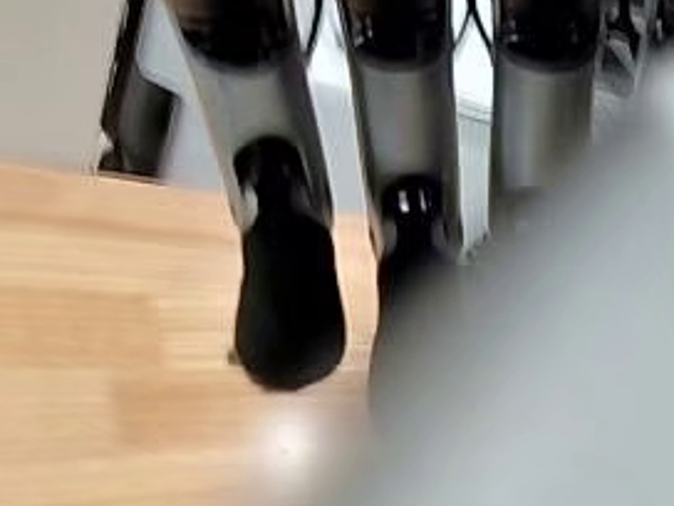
- What distance separates the spot at pixel 548,192 from the camera? In cm, please.
- 6 centimetres
- Guess how far the spot at pixel 665,385 is from the lens. In cm, please.
- 5 centimetres
- what is distance of the spot at pixel 556,412 to the camera
In cm, please.
- 5 centimetres
- What depth does the camera see the spot at pixel 509,445 at? In cm, please.
- 4 centimetres
- Checking: how far is the spot at pixel 449,313 from my camera right now? In cm, please.
- 5 centimetres
- How far off is the spot at pixel 643,192 from whoever took this picture? In cm, please.
- 5 centimetres
